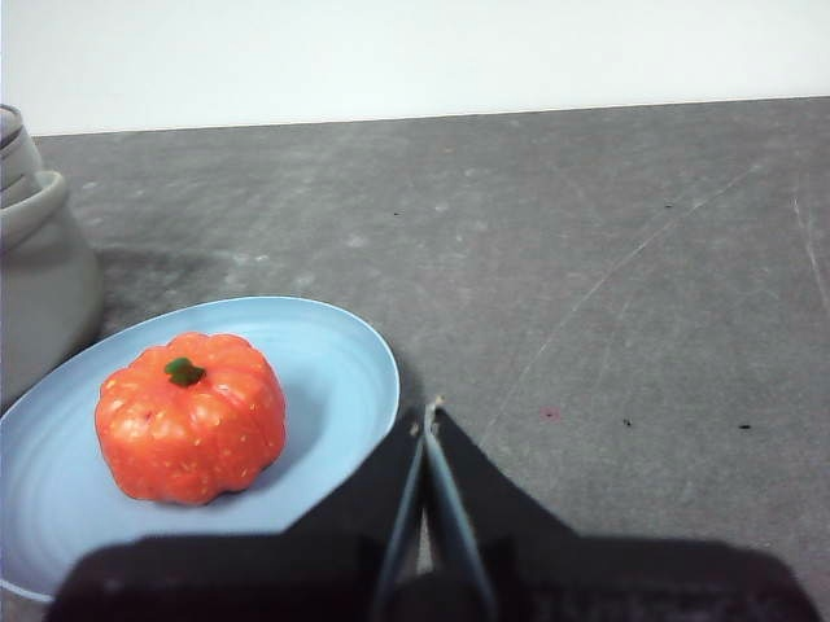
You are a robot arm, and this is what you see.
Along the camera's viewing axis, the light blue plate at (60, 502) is 27.3 cm out.
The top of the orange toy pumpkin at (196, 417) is 6.5 cm above the table.
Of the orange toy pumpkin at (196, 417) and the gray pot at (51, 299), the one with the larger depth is the gray pot.
